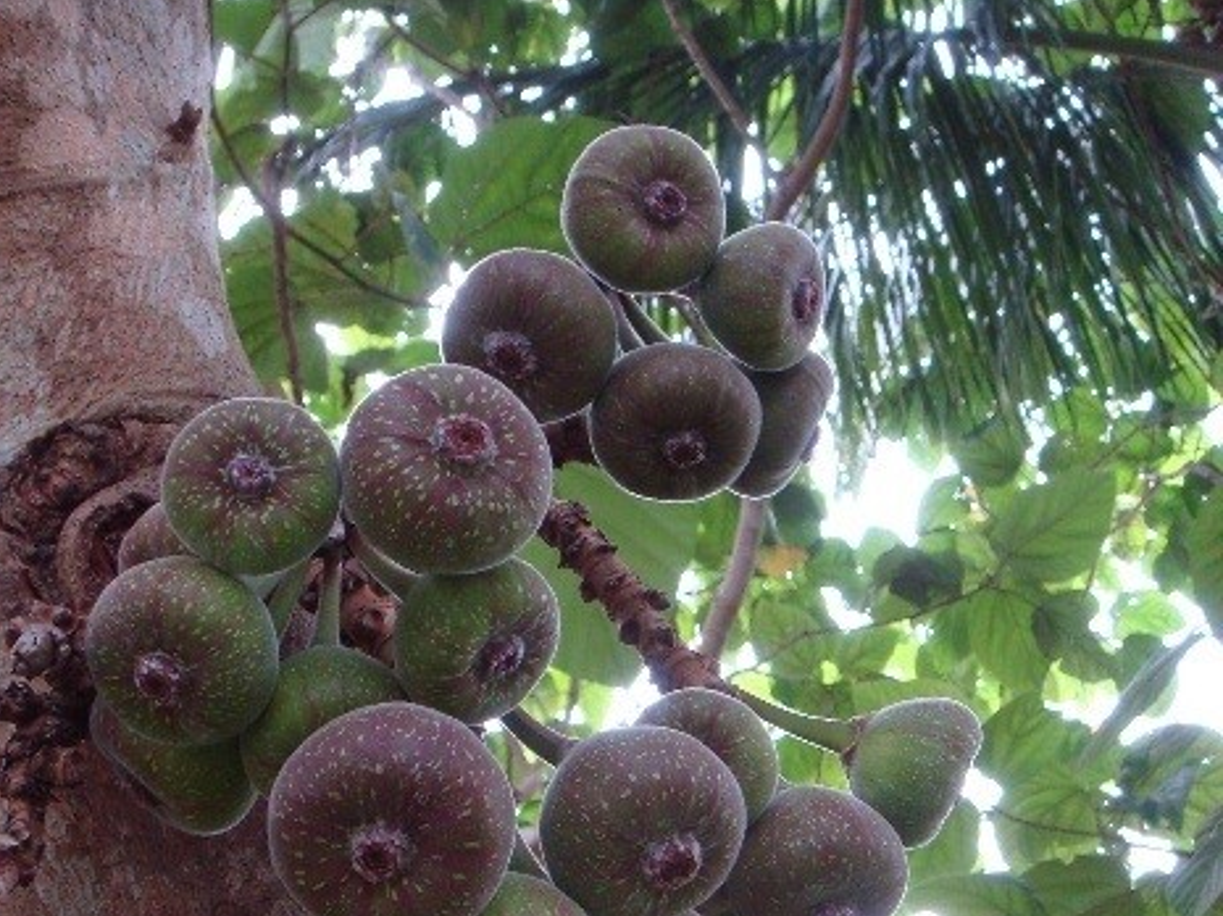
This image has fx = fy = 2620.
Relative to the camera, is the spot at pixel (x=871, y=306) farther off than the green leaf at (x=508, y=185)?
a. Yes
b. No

a.

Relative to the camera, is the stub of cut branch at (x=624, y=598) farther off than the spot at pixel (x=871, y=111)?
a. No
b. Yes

a.

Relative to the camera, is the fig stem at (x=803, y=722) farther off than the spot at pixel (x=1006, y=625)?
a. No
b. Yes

a.

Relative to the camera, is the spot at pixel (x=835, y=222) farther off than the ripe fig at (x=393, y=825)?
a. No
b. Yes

b.

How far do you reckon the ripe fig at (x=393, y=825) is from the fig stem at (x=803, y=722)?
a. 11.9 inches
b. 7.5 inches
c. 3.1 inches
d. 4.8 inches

d.

